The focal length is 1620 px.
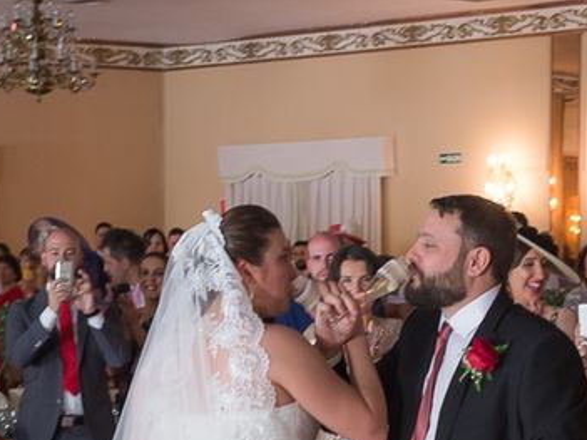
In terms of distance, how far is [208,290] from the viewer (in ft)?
13.3

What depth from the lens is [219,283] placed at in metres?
4.03

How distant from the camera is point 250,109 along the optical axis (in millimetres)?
15723

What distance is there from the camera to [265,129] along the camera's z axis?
15.6m

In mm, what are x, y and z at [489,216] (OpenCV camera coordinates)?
(452, -8, 3752)

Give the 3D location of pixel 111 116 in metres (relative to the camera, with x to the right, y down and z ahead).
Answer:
(-1.83, -1.04, 16.14)

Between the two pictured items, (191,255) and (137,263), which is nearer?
(191,255)

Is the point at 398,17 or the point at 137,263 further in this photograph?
the point at 398,17

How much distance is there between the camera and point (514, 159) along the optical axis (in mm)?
13518

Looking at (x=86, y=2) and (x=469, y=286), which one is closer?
(x=469, y=286)

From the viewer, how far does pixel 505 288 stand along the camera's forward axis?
387 cm

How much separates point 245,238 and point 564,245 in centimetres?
945

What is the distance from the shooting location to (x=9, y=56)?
34.8ft

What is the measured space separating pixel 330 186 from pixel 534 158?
2.21m

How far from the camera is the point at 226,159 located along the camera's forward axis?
15817mm

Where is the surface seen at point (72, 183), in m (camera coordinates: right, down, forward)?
(-2.17, -0.36, 15.82)

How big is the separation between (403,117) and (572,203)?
195 cm

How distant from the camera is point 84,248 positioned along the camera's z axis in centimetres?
629

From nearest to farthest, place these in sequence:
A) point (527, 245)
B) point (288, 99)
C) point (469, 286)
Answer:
1. point (469, 286)
2. point (527, 245)
3. point (288, 99)

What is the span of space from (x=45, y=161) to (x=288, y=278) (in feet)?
38.4

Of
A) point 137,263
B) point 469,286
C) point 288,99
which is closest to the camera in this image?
point 469,286

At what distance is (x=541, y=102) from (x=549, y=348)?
9.84 metres

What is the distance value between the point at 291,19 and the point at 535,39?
2.15 metres
